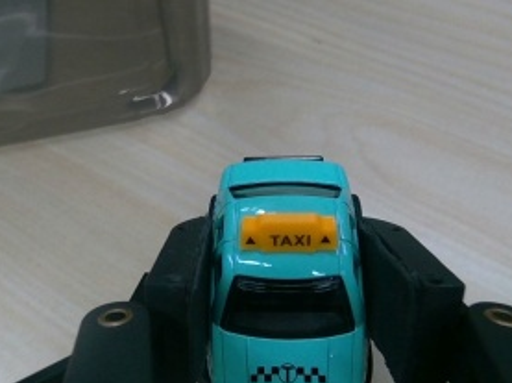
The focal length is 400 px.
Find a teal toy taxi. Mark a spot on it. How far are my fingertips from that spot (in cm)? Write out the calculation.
Where the fingertips would meet: pixel (282, 252), depth: about 11.2 cm
Teal toy taxi: pixel (291, 356), depth: about 8.0 cm
Forward = object depth - fingertip depth = 8.0 - 11.2 = -3.2 cm
Right of the fingertips: about -0.1 cm
Down from the fingertips: about 1.8 cm
Straight-line distance = sqrt(forward^2 + right^2 + down^2) = sqrt((-3.2)^2 + (-0.1)^2 + 1.8^2) = 3.7 cm
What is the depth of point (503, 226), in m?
0.145
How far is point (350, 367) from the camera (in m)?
0.081
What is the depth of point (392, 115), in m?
0.169
